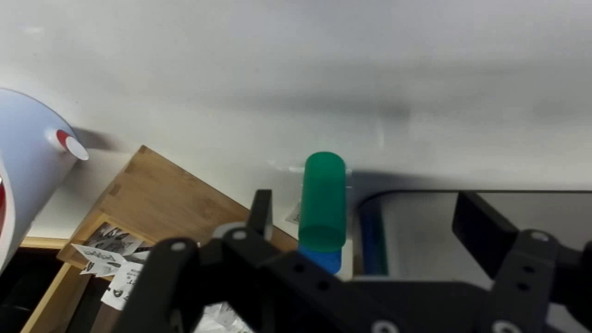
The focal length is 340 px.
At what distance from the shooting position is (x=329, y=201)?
21.3 centimetres

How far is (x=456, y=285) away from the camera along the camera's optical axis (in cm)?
9.4

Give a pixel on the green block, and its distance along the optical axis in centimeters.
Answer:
(323,203), 21.2 centimeters

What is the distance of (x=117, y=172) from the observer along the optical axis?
27.0 cm

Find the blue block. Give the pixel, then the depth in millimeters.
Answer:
[329, 259], 222 millimeters

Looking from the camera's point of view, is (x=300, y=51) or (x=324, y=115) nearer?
(x=300, y=51)

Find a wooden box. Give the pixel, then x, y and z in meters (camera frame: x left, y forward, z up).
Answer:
[170,194], at (0.091, 0.240, -0.019)

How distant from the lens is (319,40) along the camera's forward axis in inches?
6.94

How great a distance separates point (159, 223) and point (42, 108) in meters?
0.109

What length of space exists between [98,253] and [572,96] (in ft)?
0.972

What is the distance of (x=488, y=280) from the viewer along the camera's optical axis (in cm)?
19.6

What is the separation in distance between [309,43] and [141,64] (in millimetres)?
99

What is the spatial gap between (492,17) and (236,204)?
0.211 meters

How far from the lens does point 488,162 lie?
22.3cm

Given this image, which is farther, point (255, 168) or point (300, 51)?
point (255, 168)

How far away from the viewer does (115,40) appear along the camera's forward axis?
18.9cm

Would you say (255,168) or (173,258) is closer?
(173,258)

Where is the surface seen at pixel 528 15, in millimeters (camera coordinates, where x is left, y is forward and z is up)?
(-106, 157, 71)

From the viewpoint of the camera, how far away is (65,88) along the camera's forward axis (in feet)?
0.711

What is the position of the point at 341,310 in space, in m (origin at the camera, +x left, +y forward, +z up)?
(-0.009, 0.074, -0.031)
